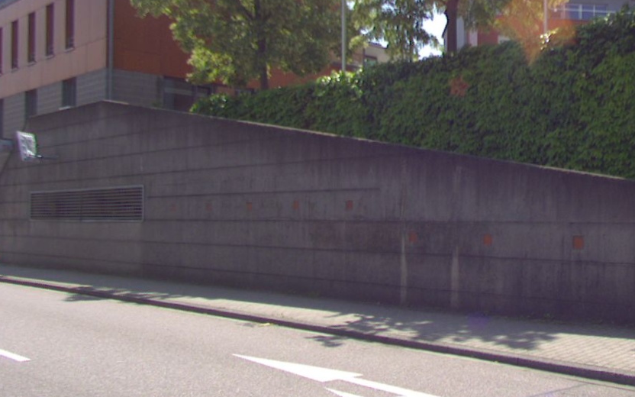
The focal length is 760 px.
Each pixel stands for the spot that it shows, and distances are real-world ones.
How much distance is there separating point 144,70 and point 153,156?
8826mm

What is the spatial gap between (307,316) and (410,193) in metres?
2.37

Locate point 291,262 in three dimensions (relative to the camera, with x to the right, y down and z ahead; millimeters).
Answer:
(-401, 1114, 13972)

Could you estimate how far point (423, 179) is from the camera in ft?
37.5

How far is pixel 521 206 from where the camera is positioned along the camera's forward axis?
9934 millimetres

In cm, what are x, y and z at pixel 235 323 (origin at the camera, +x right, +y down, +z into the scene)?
(-116, 181, 1178)

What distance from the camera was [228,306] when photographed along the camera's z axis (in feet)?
43.6

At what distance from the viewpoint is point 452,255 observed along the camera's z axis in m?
10.9

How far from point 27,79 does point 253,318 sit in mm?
21964

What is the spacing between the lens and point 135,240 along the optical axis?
18811 millimetres

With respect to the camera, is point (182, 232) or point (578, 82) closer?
point (578, 82)

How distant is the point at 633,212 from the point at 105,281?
14.2 metres

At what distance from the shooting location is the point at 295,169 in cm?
1396

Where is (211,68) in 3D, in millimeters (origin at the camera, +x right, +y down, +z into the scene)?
(-2844, -3553, 22216)

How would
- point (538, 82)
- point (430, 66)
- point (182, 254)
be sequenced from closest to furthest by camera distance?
point (538, 82) < point (430, 66) < point (182, 254)

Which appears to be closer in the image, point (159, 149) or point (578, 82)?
point (578, 82)

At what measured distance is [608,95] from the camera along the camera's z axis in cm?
1122

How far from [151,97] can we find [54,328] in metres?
15.7

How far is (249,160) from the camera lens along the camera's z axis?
15.1 meters

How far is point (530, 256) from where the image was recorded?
32.2 feet

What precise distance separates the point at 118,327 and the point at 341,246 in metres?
3.58

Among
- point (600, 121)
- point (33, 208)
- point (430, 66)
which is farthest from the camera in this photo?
point (33, 208)

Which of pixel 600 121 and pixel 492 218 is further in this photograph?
pixel 600 121
